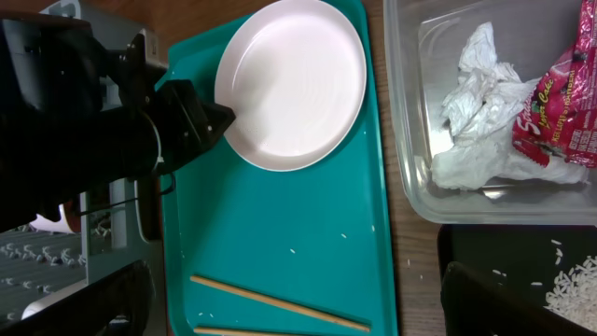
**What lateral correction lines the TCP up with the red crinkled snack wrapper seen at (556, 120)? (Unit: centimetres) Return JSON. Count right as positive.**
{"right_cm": 17.3}

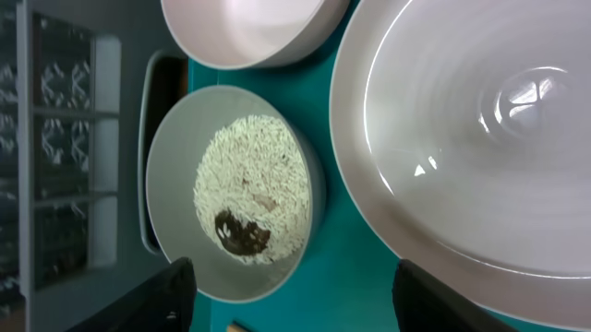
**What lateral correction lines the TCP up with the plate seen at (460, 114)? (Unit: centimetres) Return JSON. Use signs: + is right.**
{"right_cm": 8.3}

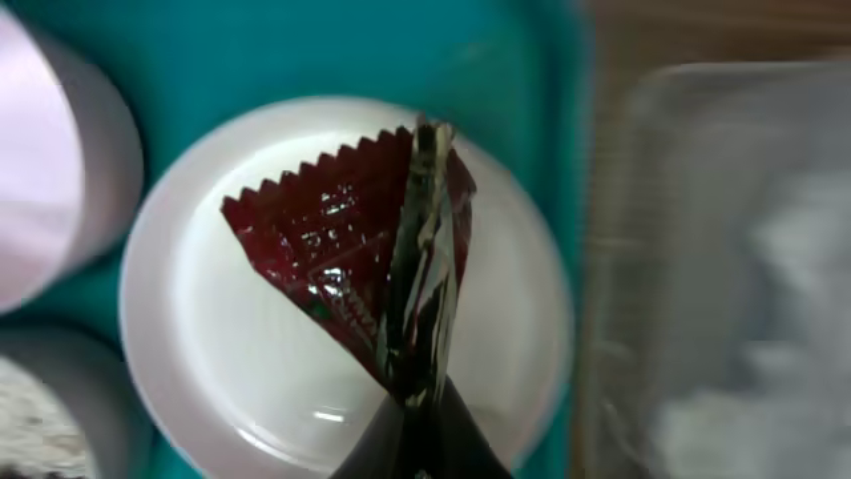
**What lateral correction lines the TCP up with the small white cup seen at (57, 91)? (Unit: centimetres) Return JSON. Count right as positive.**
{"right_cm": -11.8}

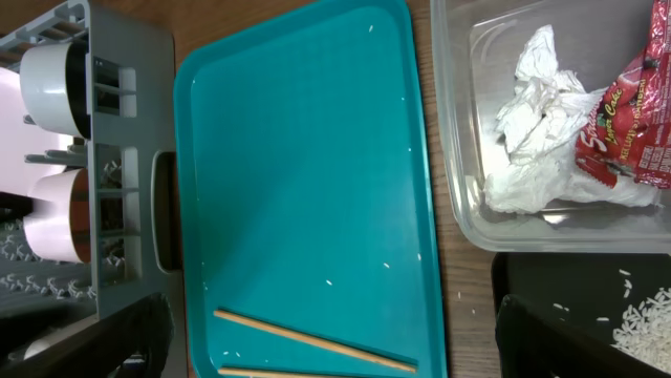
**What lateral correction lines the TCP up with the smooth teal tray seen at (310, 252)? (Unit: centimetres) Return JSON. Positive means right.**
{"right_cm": -2.4}

